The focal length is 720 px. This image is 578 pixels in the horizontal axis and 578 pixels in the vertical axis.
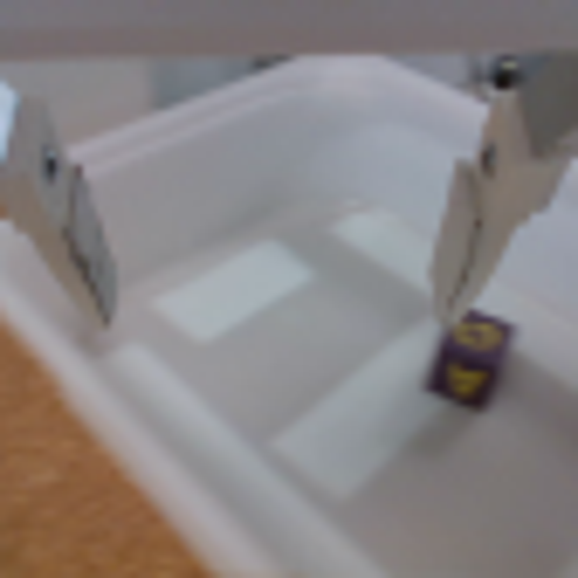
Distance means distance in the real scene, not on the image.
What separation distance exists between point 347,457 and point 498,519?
76 millimetres

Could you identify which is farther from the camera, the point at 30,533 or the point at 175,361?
the point at 175,361

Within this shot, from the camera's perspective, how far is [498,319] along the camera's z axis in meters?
0.383

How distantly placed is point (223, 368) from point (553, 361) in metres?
0.186

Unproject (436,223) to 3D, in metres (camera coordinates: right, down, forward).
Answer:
(0.093, -0.044, 0.478)

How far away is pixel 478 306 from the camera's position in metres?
0.443

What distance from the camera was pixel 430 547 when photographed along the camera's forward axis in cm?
33.0

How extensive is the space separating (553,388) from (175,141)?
10.37 inches

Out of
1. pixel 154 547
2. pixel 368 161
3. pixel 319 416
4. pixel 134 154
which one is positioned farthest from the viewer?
pixel 368 161

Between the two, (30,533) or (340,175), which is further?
(340,175)

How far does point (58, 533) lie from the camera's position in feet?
1.120

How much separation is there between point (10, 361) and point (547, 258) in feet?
1.045

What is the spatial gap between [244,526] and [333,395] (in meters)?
0.085

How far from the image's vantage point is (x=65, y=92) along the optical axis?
52.1 cm

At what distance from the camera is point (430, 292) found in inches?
17.72

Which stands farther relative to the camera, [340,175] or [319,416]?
[340,175]

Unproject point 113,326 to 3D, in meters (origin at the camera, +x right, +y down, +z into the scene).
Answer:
(-0.108, 0.022, 0.430)

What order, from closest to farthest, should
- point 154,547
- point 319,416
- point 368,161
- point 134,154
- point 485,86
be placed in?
point 154,547
point 319,416
point 134,154
point 368,161
point 485,86

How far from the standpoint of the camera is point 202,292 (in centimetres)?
45.1

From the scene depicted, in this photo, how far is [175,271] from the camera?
0.465m

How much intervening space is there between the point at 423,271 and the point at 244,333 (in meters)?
0.124

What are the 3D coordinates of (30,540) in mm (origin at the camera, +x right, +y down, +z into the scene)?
(-122, 116, 338)

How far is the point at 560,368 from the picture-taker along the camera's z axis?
16.06 inches
